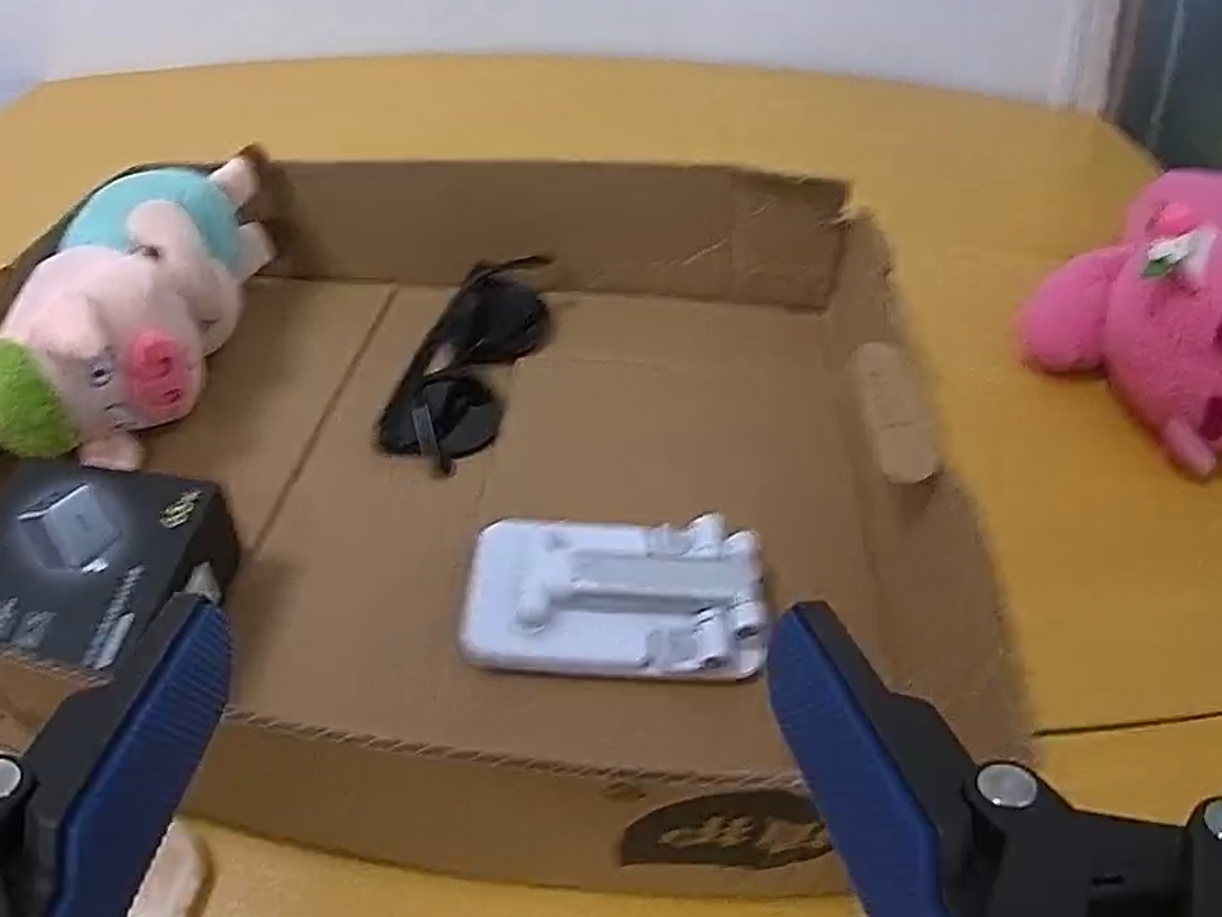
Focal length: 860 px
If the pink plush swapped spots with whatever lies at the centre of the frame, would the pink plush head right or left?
left

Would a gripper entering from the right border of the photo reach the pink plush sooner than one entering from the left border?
yes

